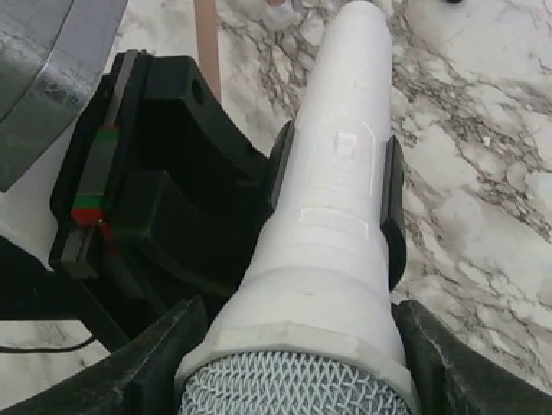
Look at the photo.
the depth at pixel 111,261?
15.5 centimetres

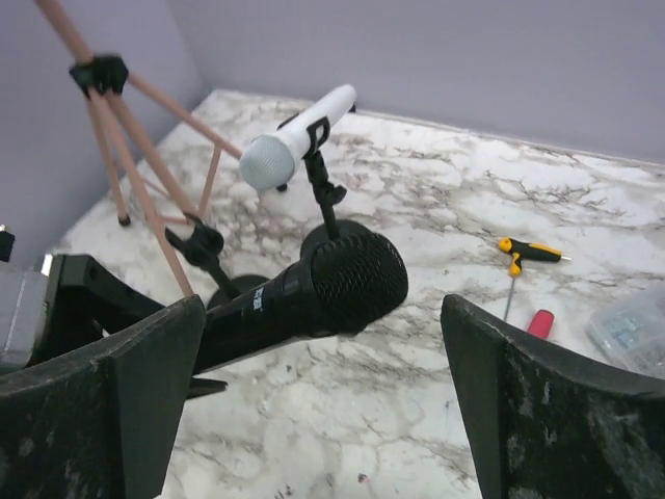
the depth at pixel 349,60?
74.2 centimetres

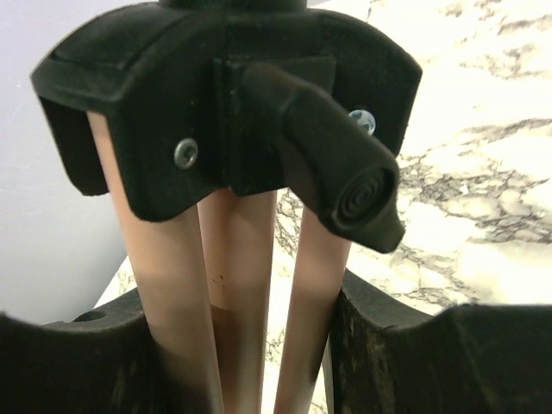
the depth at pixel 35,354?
4.2 centimetres

